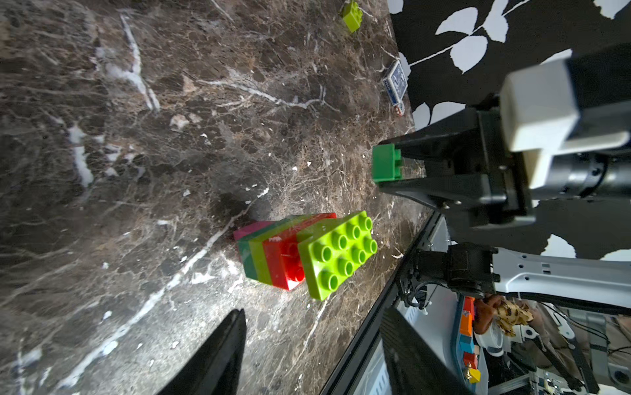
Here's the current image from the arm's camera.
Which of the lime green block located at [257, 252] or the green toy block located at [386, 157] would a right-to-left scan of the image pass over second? the lime green block
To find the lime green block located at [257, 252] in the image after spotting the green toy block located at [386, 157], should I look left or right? left
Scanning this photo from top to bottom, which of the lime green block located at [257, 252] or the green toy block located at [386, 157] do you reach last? the lime green block
